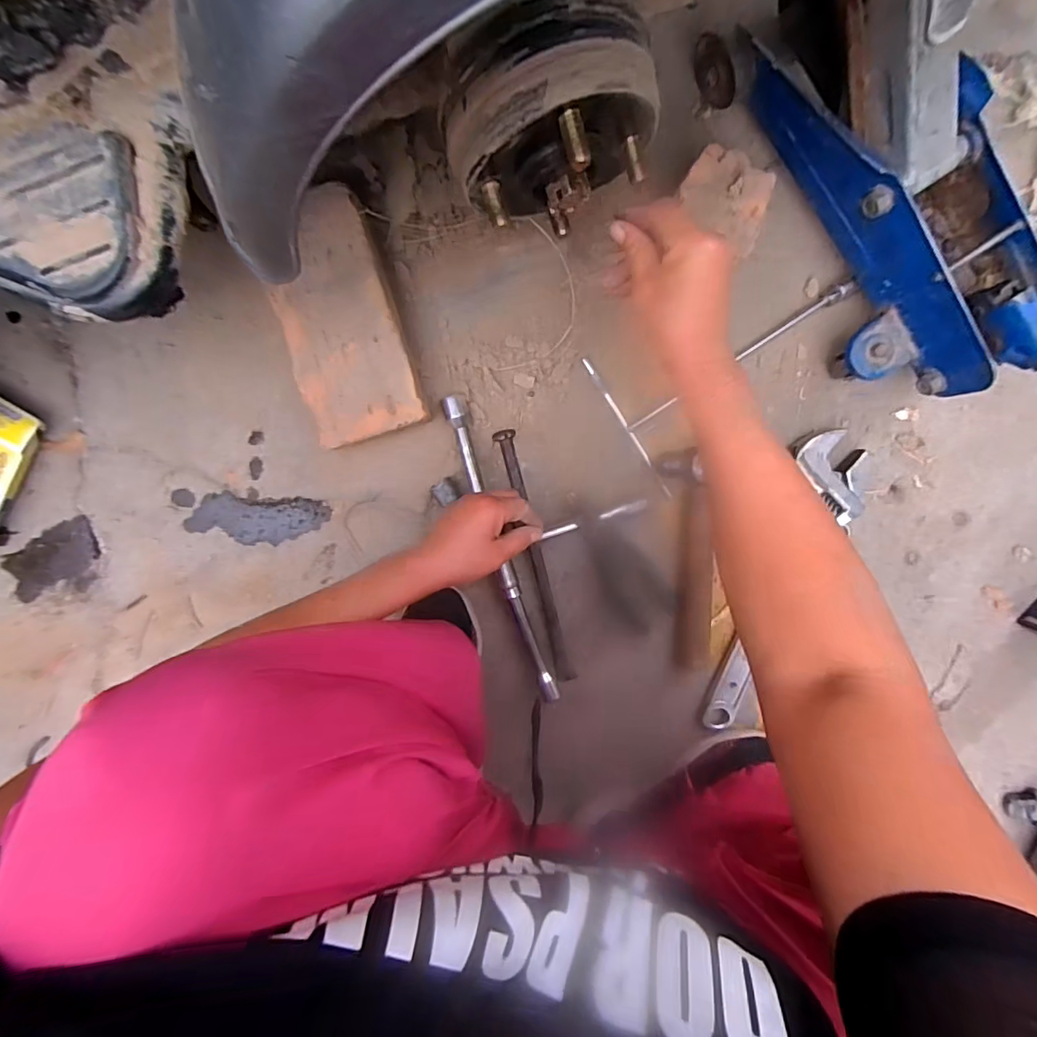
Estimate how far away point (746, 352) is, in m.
0.537
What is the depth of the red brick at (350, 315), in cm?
52.9
